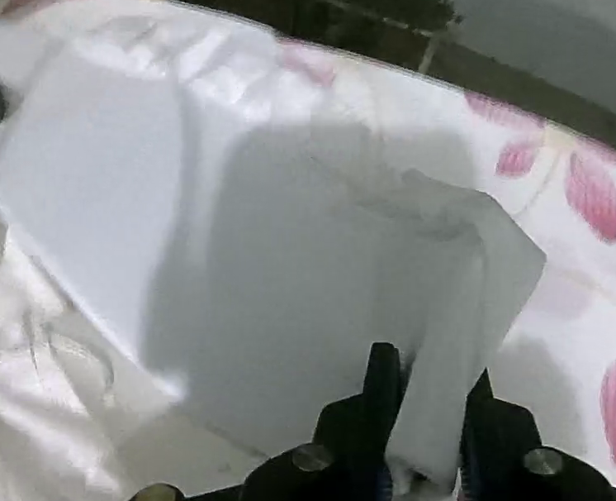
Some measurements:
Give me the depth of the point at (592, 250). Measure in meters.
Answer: Somewhere near 0.173 meters.
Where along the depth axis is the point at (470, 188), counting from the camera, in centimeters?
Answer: That's 18.7 centimeters.
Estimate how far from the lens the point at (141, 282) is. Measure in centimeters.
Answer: 14.2 centimeters or so.
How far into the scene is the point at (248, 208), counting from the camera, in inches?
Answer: About 6.3 inches.
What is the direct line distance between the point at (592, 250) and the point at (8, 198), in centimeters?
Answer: roughly 22.2 centimeters
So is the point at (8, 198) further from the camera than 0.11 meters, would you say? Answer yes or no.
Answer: Yes
